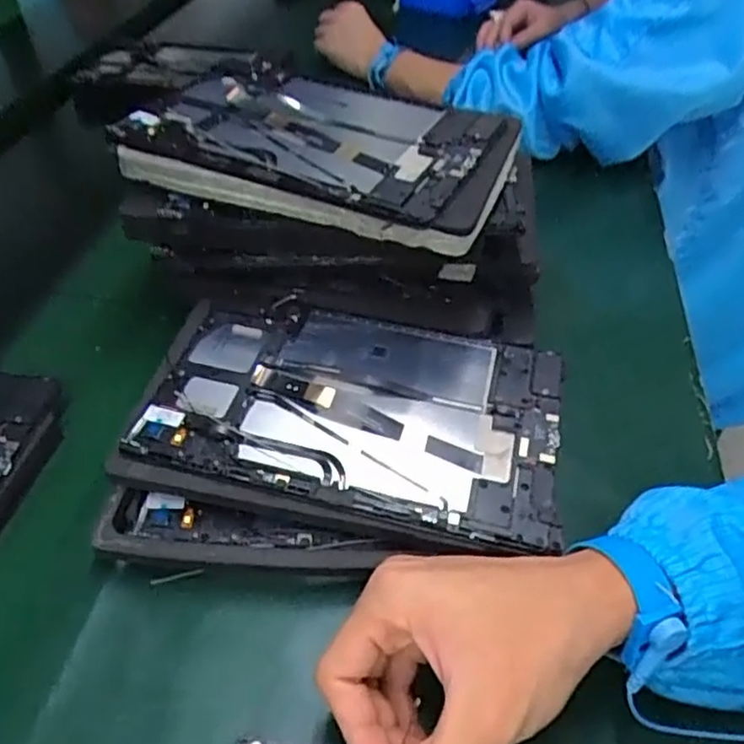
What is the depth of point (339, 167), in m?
0.44
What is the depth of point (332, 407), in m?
0.40
